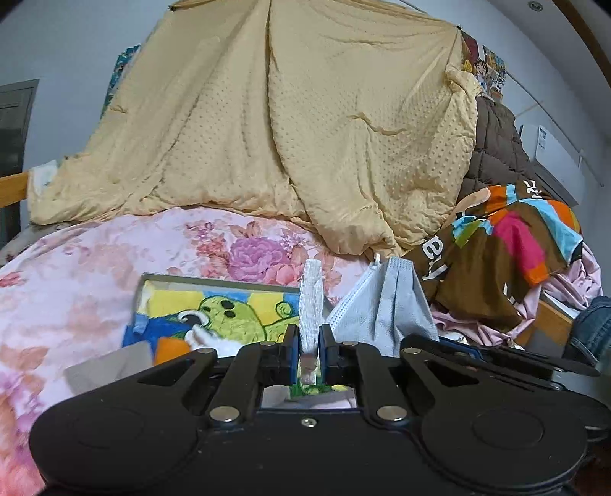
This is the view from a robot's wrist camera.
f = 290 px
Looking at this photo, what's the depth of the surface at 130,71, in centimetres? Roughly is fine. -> That's 69 cm.
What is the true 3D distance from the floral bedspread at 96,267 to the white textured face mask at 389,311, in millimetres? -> Approximately 425 mm.
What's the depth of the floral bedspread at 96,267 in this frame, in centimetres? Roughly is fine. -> Around 36 cm.
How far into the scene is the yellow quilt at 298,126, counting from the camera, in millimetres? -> It's 781 mm away.
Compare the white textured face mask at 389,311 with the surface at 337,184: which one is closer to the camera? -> Closer: the white textured face mask at 389,311
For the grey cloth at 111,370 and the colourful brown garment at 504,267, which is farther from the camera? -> Probably the colourful brown garment.
